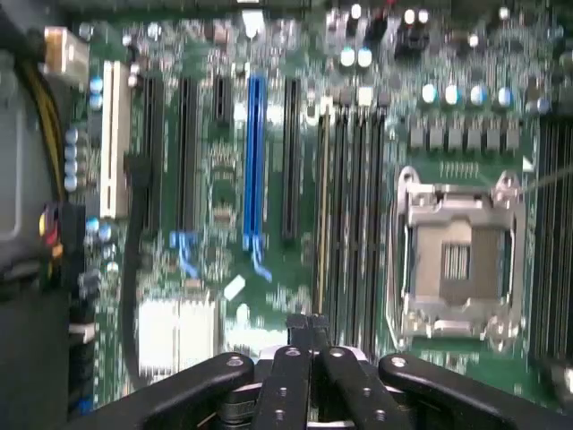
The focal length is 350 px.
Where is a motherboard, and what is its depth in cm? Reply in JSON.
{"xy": [346, 157], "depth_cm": 20.3}
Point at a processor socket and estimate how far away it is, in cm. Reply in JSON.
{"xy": [457, 241], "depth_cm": 20.0}
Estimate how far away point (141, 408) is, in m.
0.078
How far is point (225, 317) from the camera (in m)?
0.211
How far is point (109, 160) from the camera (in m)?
0.200
